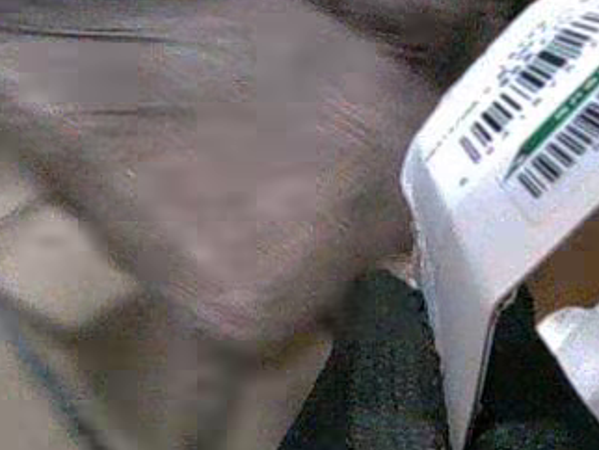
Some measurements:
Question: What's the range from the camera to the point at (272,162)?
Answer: approximately 0.652 m

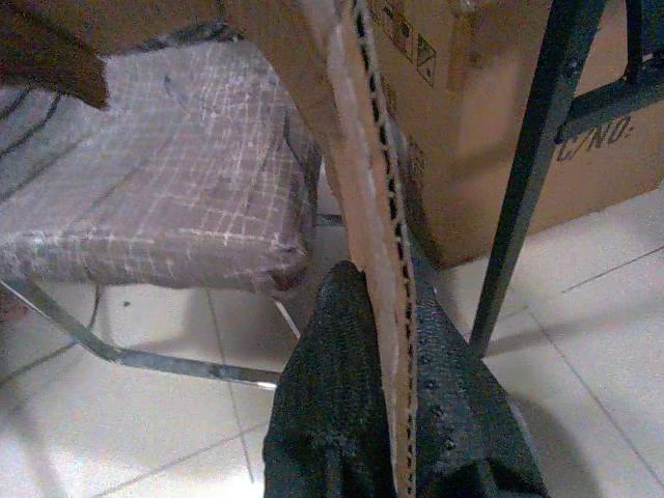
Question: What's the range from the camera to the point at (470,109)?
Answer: approximately 0.516 m

